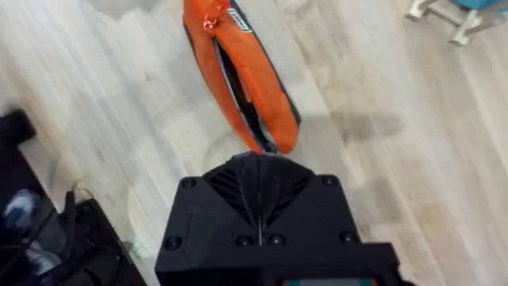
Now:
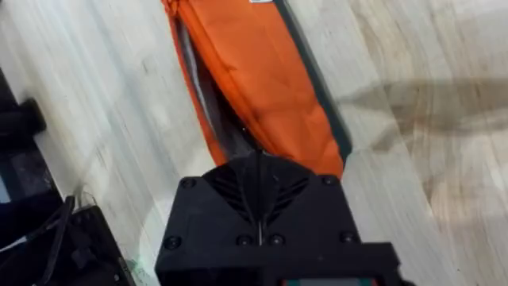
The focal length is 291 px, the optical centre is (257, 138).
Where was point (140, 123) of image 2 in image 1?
[141, 120]
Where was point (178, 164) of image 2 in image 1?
[176, 148]
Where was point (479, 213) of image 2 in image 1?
[371, 148]
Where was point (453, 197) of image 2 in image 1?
[358, 141]
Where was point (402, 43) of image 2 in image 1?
[324, 57]
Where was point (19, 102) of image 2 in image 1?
[3, 115]
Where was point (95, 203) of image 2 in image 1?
[91, 196]
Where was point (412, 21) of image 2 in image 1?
[327, 45]
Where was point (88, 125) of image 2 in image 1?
[86, 127]
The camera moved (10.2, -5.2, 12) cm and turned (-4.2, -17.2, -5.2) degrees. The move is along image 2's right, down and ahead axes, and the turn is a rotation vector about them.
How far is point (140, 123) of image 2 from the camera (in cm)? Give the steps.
In image 1: (141, 120)
Lens distortion: small
Without the rotation = (141, 120) rotated by (4.2, 17.2, 5.2) degrees = (236, 94)
Shift in x = 236 - 140 = 96 px
Pixels from centre = 236 - 257 = -21 px
Depth = (focal length · move right - pixels from centre · move ahead) / shift = (291 · 10.2 - (-21) · 12) / 96 = (2968.2 - (-252)) / 96 = 3220.2 / 96 = 33.5 cm
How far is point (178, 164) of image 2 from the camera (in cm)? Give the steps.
In image 1: (176, 148)
Lens distortion: small
Without the rotation = (176, 148) rotated by (4.2, 17.2, 5.2) degrees = (266, 123)
Shift in x = 266 - 178 = 88 px
Pixels from centre = 266 - 257 = 9 px
Depth = (focal length · move right - pixels from centre · move ahead) / shift = (291 · 10.2 - 9 · 12) / 88 = (2968.2 - 108) / 88 = 2860.2 / 88 = 32.5 cm
